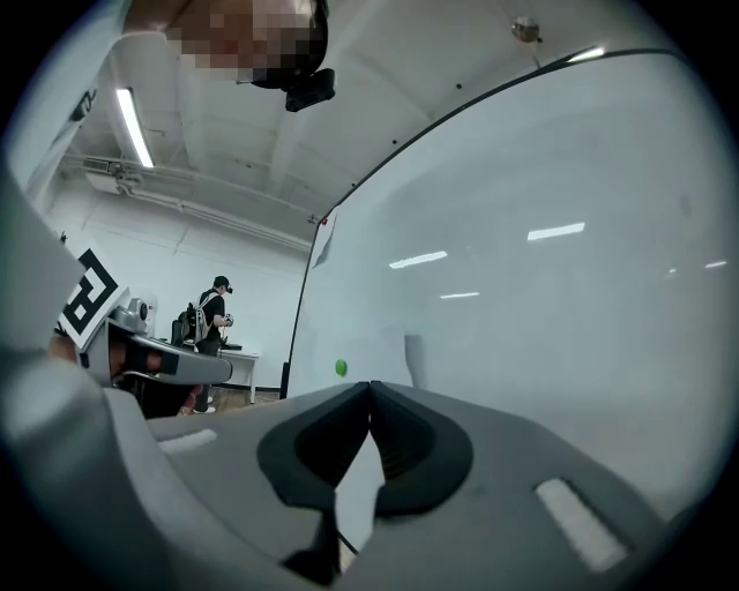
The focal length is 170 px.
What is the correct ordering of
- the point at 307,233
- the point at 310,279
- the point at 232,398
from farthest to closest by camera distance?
the point at 307,233, the point at 232,398, the point at 310,279

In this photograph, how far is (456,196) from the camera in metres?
0.203

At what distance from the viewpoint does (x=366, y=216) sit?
14.91 inches

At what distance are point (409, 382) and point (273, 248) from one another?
11.135 ft

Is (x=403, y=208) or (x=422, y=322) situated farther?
(x=403, y=208)

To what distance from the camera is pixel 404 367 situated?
205mm

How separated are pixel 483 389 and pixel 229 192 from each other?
380.5 cm

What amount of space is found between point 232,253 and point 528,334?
350.8 cm

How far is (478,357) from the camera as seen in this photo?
14.4cm

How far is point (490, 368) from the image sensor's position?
5.23 inches

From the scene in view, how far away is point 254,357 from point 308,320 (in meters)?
2.613

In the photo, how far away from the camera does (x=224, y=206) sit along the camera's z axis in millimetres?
2296

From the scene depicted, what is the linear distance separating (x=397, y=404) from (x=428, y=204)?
0.259 metres

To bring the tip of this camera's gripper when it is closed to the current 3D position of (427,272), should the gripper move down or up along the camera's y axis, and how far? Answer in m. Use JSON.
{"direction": "up", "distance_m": 0.080}

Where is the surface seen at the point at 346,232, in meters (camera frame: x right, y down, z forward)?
(-0.059, -0.160, 0.438)

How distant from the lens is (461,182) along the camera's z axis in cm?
20.0

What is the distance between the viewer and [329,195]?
2977 mm

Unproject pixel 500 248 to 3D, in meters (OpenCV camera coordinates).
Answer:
(0.133, -0.046, 0.150)

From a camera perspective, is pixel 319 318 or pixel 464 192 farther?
pixel 319 318

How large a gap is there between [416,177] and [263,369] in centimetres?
333.6

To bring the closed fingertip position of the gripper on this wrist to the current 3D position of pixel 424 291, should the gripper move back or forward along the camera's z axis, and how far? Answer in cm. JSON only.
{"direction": "forward", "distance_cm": 10.7}

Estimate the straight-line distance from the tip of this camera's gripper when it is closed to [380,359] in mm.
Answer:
143

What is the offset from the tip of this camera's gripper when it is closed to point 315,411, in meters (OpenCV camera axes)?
(-0.017, -0.001, -0.040)

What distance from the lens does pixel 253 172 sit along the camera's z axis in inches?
91.40

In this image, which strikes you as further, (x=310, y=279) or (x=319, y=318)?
(x=310, y=279)

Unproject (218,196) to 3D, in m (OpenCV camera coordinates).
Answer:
(-2.580, -1.665, 2.201)

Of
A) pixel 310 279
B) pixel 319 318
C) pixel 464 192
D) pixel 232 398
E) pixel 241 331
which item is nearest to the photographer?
pixel 464 192
